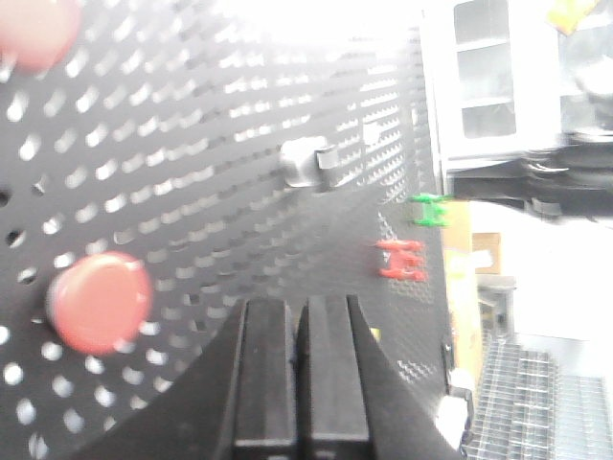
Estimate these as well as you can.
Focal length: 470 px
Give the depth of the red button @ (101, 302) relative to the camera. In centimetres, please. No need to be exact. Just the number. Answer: 18
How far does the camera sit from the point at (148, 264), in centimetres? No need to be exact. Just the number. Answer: 23
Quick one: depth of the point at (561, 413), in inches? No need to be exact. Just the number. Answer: 65
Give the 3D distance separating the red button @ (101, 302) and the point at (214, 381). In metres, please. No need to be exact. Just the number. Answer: 0.12
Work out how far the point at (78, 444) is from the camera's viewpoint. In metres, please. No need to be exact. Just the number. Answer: 0.20
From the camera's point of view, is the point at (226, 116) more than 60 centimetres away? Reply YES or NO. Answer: NO
